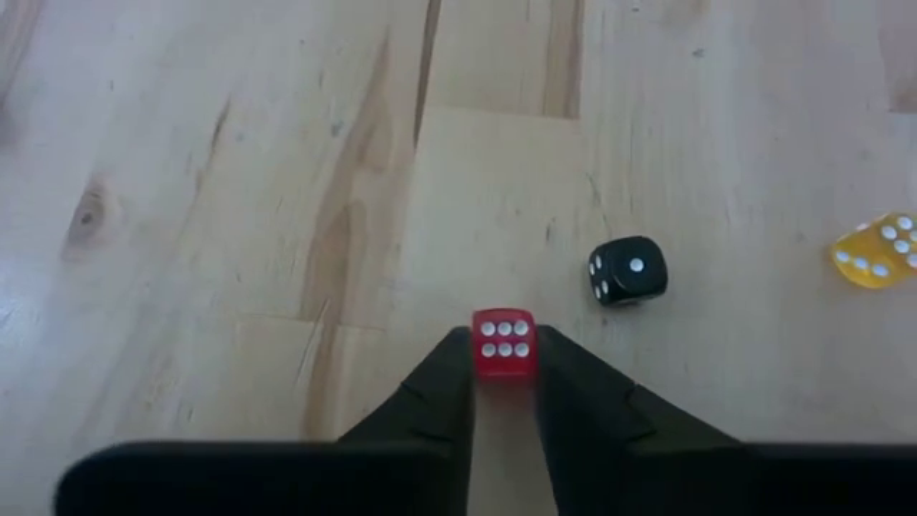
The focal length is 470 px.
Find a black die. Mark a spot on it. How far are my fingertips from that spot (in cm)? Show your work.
Where the fingertips would meet: pixel (505, 343), depth ~ 11.0 cm
Black die: pixel (628, 271), depth ~ 10.3 cm
Forward = object depth - fingertip depth = 10.3 - 11.0 = -0.7 cm
Right of the fingertips ~ 2.7 cm
Down from the fingertips ~ -1.7 cm
Distance = sqrt(forward**2 + right**2 + down**2) = sqrt((-0.7)**2 + 2.7**2 + (-1.7)**2) = 3.3 cm
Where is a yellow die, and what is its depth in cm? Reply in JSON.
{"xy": [873, 248], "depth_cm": 10.9}
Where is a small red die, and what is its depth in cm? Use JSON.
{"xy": [503, 344], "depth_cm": 10.2}
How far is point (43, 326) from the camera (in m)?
0.112
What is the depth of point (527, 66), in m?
0.133
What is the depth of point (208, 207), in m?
0.121
